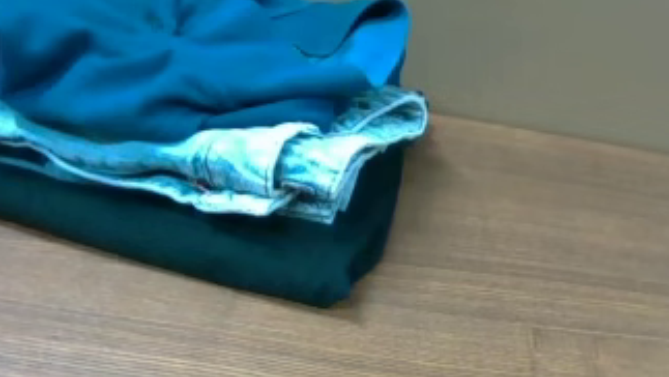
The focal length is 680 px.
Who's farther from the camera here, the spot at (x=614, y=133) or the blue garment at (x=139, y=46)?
The spot at (x=614, y=133), it's more distant.
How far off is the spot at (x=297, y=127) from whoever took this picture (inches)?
Roughly 15.1 in.
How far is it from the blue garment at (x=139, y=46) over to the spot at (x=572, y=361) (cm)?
30.7 cm or so.
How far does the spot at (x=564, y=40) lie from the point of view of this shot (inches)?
Close to 22.3 in.
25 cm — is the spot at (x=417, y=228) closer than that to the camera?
No
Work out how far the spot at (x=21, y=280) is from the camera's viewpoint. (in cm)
Approximately 38.0 cm.
